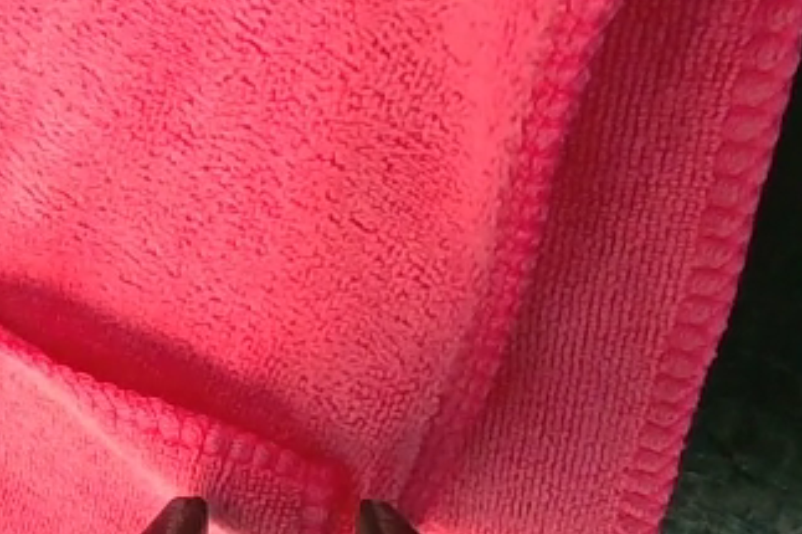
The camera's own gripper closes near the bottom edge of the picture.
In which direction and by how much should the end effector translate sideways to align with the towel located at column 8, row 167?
4.3 centimetres left
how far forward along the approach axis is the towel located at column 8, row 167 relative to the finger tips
about 4.5 centimetres
